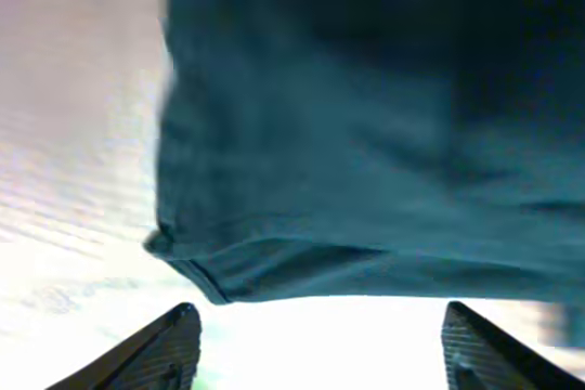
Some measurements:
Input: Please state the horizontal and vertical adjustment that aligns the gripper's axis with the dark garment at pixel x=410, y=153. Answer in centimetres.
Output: Aligning the claw with the dark garment at pixel x=410, y=153 in the end effector's frame takes 3.5 centimetres to the right and 3.0 centimetres up.
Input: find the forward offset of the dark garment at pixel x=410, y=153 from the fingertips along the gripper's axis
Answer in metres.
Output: 0.049 metres.
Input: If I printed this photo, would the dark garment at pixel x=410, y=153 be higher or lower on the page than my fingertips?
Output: The dark garment at pixel x=410, y=153 is higher in the photo.
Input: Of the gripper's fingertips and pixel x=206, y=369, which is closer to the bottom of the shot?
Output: Pixel x=206, y=369 is nearer the bottom of the shot than the gripper's fingertips.
